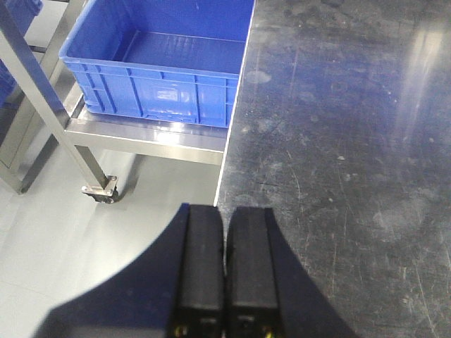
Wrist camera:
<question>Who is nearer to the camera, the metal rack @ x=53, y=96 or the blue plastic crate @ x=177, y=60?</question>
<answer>the metal rack</answer>
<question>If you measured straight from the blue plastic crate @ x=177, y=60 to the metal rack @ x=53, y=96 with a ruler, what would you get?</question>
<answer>342 millimeters</answer>
